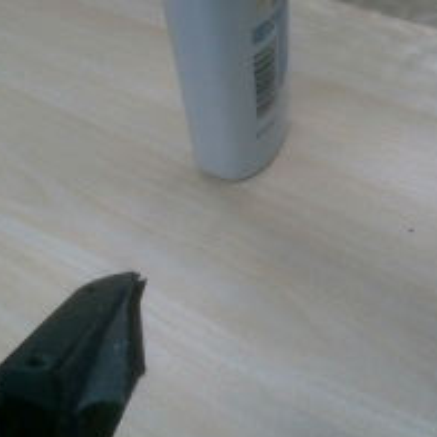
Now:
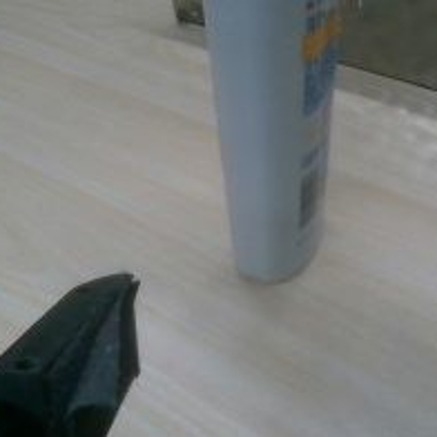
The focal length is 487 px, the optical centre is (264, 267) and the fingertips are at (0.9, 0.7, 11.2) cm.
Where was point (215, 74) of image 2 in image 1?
out of view
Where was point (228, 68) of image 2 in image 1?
out of view
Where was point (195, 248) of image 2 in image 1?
[155, 150]
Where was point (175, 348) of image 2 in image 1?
[134, 247]
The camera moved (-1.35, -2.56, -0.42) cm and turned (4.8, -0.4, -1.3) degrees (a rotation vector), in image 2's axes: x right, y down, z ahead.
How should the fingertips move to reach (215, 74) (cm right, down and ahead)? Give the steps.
Same point in image 1: out of view, so can't triangulate
Depth by eye ≈ 14.4 cm
Right of the camera = (x - centre x) × depth / focal length = (215 - 264) × 14.4 / 487 = -1.4 cm
Down from the camera = (y - centre y) × depth / focal length = (74 - 267) × 14.4 / 487 = -5.7 cm
Offset = (right, down, depth) - fingertips = (-1.4, -5.7, 14.4) - (0.9, 0.7, 11.2) = (-2.3, -6.4, 3.2) cm
Between the fingers? no
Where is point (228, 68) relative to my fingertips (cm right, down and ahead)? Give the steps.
Same point in image 1: out of view, so can't triangulate
Depth by eye ≈ 13.8 cm
Right of the camera = (x - centre x) × depth / focal length = (228 - 264) × 13.8 / 487 = -1.0 cm
Down from the camera = (y - centre y) × depth / focal length = (68 - 267) × 13.8 / 487 = -5.6 cm
Offset = (right, down, depth) - fingertips = (-1.0, -5.6, 13.8) - (0.9, 0.7, 11.2) = (-1.9, -6.3, 2.6) cm
Between the fingers? no
